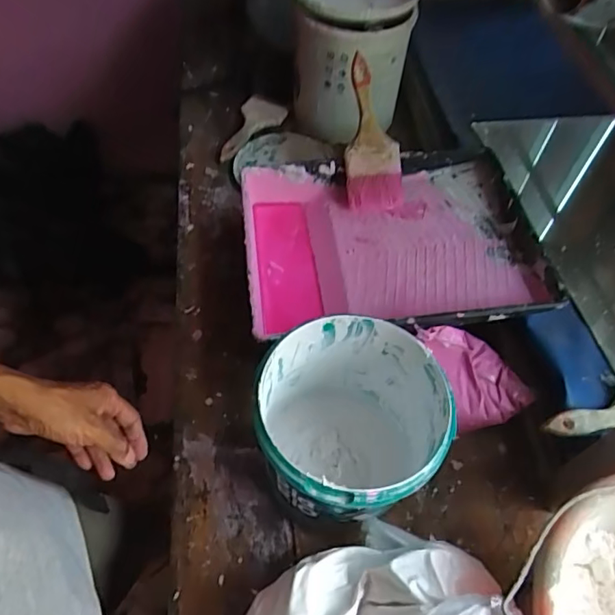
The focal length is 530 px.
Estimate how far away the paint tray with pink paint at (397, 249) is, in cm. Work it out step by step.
Edges: (247, 276), (533, 239)
True span across the line of sight ≈ 37.4 cm
Span in the image = sqrt((533 - 247)^2 + (276 - 239)^2) = 288 px
Distance from the camera = focal length * true span / span in the image = 530 * 37.4 / 288 = 68.8 cm
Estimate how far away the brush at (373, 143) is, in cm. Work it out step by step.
Edges: (358, 51), (370, 210)
True span across the line of sight ≈ 21.5 cm
Span in the image = sqrt((370 - 358)^2 + (210 - 51)^2) = 159 px
Distance from the camera = focal length * true span / span in the image = 530 * 21.5 / 159 = 71.7 cm
